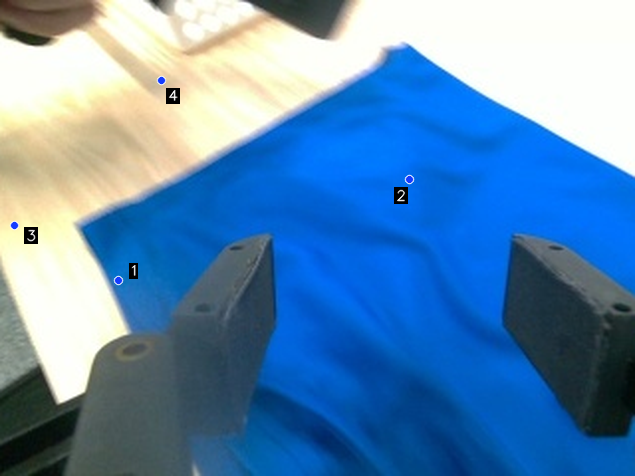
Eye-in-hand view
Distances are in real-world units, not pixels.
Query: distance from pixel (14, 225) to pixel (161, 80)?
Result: Roughly 13.1cm.
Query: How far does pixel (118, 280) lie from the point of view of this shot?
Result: Roughly 20.7cm.
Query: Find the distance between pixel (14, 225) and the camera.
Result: Roughly 24.2cm.
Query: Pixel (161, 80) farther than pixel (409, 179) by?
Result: Roughly 8.8cm.
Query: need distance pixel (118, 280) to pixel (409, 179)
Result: Roughly 14.7cm.
